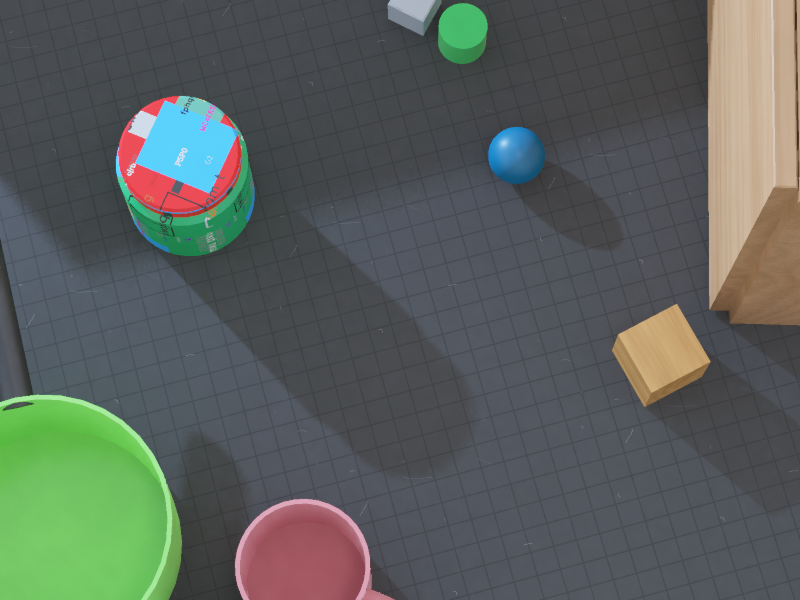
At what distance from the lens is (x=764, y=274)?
1452mm

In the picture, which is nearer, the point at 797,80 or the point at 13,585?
the point at 797,80

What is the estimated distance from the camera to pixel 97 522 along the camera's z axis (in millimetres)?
1533

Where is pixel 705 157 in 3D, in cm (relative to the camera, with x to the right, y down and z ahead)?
(21.7, -10.1, 160.5)

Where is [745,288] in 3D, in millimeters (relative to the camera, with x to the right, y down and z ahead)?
(230, -8, 1503)

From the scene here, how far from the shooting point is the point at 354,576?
5.000 feet

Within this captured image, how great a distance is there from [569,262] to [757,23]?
0.265 metres

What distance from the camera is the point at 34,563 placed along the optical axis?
1526mm

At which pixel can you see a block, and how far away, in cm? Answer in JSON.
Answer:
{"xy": [660, 355], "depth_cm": 152.1}

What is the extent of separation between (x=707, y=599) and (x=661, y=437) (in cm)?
11.5

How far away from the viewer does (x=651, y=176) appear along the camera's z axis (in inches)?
63.06

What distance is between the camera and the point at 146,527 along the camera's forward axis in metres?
1.532

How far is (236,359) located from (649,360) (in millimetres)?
285

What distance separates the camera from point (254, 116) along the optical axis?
1.613 m

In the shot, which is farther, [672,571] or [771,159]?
[672,571]

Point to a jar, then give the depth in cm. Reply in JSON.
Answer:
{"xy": [185, 176], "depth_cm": 149.7}

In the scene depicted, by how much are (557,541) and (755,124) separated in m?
0.330

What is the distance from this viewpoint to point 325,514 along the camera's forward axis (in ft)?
4.884
